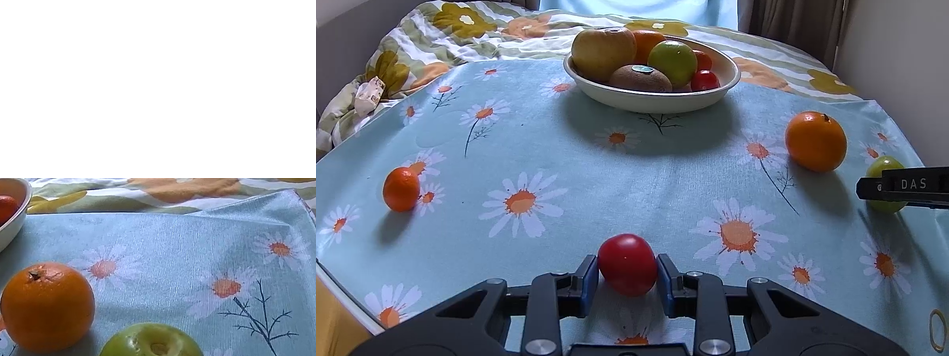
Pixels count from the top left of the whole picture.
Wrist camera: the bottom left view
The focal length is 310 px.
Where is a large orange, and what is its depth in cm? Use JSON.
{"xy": [47, 306], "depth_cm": 16.7}
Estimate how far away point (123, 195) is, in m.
0.678
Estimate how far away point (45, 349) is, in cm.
17.7
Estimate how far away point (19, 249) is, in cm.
28.1
